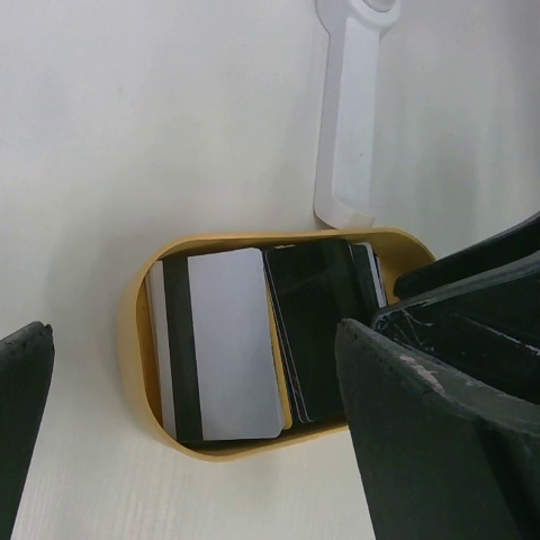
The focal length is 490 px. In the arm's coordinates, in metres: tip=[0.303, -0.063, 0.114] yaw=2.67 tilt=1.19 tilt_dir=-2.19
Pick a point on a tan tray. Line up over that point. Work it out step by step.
Tan tray: at (401, 252)
Where the gripper would land: (136, 356)
Gap right in the image ≈ 0.160 m
Gap up in the image ≈ 0.068 m
Image right, in the arm's axes = (cos(yaw), sin(yaw)) = (cos(2.67), sin(2.67)) = (-0.891, 0.454)
Image up, in the arm's axes = (-sin(yaw), cos(yaw)) = (-0.454, -0.891)
Move = gap right × image right + gap up × image up = 0.160 × (-0.891, 0.454) + 0.068 × (-0.454, -0.891) = (-0.173, 0.012) m
New position = tip + move = (0.303, -0.063) + (-0.173, 0.012) = (0.130, -0.051) m
Length of the move = √((-0.173)² + 0.012²) = 0.173 m
Lined up already (within 0.02 m)? 0.173 ≥ 0.02, so no
